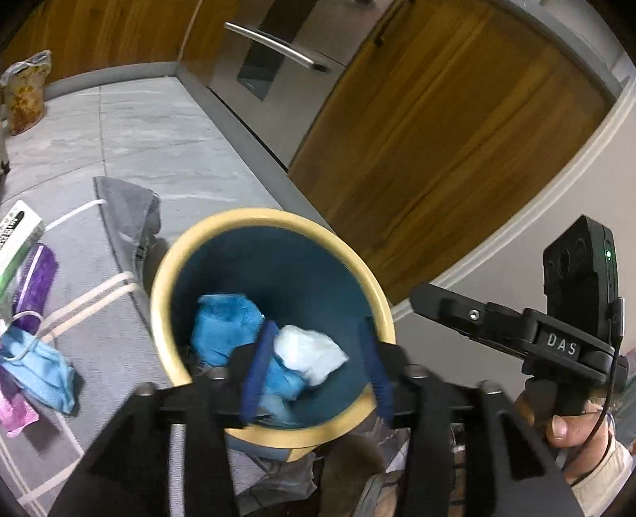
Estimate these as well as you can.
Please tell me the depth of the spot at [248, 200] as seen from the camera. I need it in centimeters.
Roughly 67.0 centimeters.
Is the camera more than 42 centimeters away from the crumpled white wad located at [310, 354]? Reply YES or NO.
NO
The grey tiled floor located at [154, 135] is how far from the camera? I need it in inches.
Maybe 25.3 inches.
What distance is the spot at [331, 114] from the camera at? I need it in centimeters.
Depth: 48.9 centimeters.
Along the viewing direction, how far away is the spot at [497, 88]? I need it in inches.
It's about 10.2 inches away.
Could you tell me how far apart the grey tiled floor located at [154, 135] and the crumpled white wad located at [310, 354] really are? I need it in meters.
approx 0.829 meters
